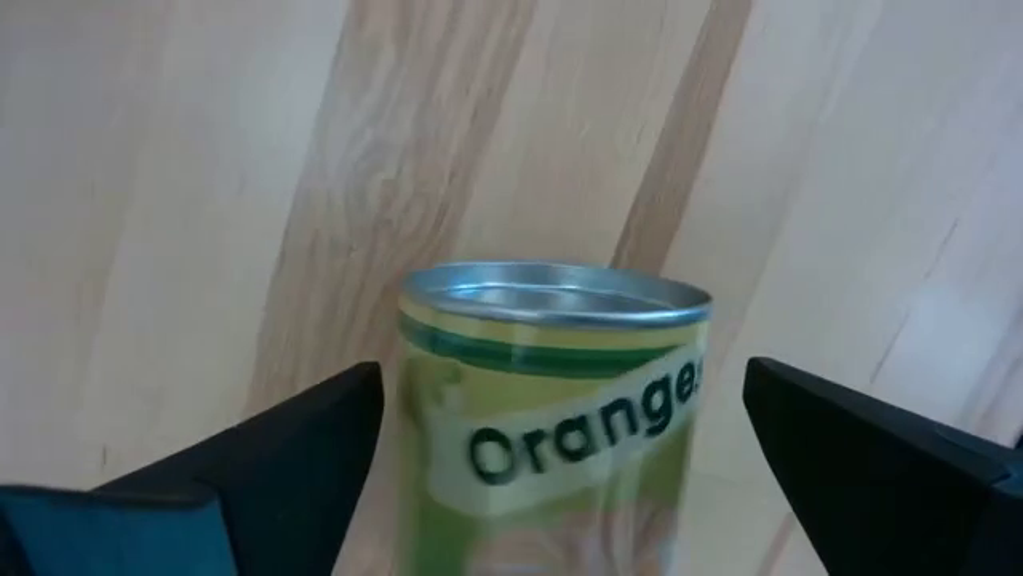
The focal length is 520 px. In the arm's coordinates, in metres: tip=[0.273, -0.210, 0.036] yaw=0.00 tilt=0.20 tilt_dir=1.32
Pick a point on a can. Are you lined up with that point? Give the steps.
Can: at (552, 367)
Spot straight below the gripper: (564, 383)
Error right in the image ≈ -0.005 m
Error up in the image ≈ 0.010 m
Image right, in the arm's axes = (cos(yaw), sin(yaw)) = (cos(0.00), sin(0.00)) = (1.000, 0.000)
Image up, in the arm's axes = (-sin(yaw), cos(yaw)) = (0.000, 1.000)
Move = error right × image right + error up × image up = -0.005 × (1.000, 0.000) + 0.010 × (0.000, 1.000) = (-0.005, 0.010) m
New position = tip + move = (0.273, -0.210) + (-0.005, 0.010) = (0.268, -0.200) m
Distance to move = √((-0.005)² + 0.010²) = 0.011 m
Lined up (within 0.02 m)? 0.011 < 0.02, so yes
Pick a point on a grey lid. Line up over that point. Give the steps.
Grey lid: at (528, 290)
Spot straight below the gripper: (564, 383)
Error right in the image ≈ -0.005 m
Error up in the image ≈ 0.015 m
Image right, in the arm's axes = (cos(yaw), sin(yaw)) = (cos(0.00), sin(0.00)) = (1.000, 0.000)
Image up, in the arm's axes = (-sin(yaw), cos(yaw)) = (0.000, 1.000)
Move = error right × image right + error up × image up = -0.005 × (1.000, 0.000) + 0.015 × (0.000, 1.000) = (-0.005, 0.015) m
New position = tip + move = (0.273, -0.210) + (-0.005, 0.015) = (0.268, -0.195) m
Distance to move = √((-0.005)² + 0.015²) = 0.016 m
Lined up before moving (within 0.02 m)? 0.016 < 0.02, so yes
